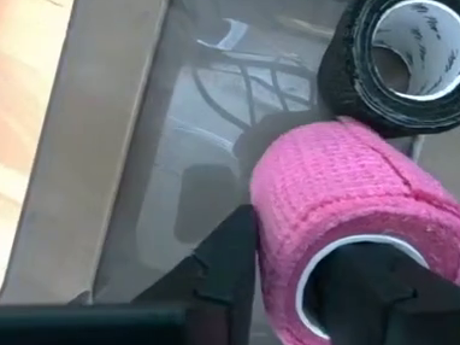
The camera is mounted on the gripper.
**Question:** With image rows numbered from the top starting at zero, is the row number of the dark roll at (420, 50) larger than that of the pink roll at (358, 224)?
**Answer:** no

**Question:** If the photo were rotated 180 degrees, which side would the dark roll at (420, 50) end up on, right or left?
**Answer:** left

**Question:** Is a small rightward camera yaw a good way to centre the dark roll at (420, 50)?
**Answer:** yes

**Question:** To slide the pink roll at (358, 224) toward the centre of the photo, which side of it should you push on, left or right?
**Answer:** right

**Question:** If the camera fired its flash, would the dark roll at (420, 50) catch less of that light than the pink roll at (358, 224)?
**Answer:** yes

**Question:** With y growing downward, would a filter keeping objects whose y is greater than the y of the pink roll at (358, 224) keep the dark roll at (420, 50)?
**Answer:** no

